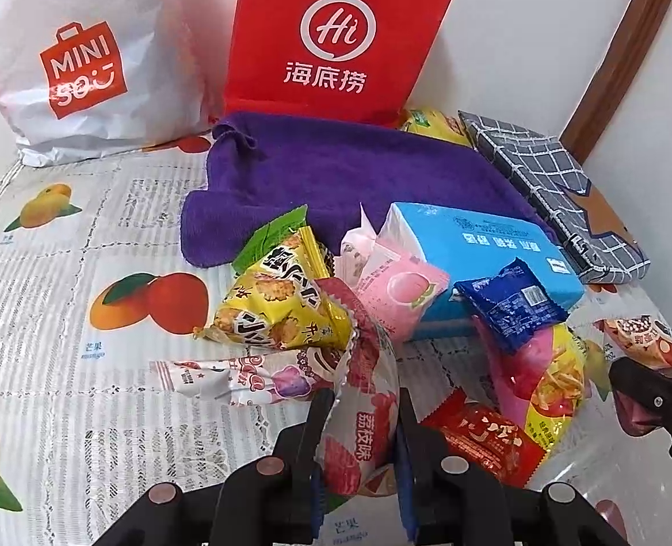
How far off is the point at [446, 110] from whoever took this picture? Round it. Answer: 22 inches.
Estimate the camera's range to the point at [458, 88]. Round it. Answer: 21 inches.
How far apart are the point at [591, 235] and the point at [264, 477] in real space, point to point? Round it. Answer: 21 inches.
